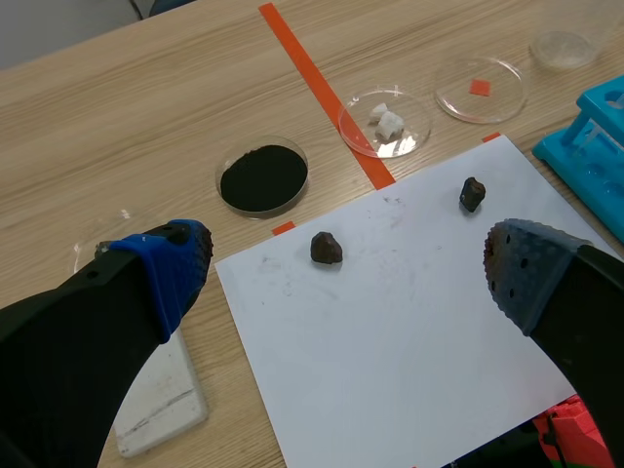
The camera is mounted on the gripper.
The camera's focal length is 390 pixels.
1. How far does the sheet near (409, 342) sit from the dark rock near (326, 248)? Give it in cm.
The distance is about 9.8 cm.
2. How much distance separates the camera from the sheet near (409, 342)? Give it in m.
The depth is 0.290 m.
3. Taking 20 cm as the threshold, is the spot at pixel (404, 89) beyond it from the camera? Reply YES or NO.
YES.
